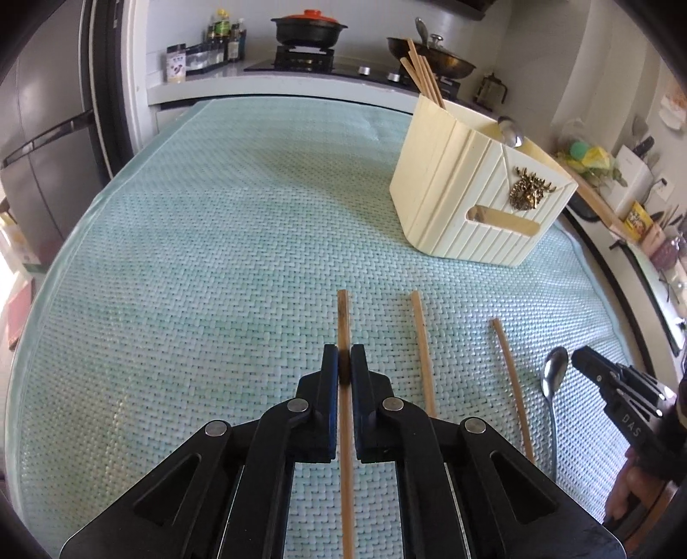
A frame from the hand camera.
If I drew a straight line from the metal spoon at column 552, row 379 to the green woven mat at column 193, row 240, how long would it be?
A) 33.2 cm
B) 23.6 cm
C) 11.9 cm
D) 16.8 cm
A)

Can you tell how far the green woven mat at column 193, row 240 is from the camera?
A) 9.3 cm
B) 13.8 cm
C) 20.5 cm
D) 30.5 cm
C)

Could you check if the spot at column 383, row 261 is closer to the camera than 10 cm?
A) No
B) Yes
A)

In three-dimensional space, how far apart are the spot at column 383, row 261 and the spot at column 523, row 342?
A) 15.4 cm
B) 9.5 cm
A)

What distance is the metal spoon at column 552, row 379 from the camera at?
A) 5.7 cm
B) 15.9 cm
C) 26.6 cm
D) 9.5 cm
B)

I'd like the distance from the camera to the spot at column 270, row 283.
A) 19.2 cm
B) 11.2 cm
A)

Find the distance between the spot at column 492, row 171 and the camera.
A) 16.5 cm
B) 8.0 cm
A)

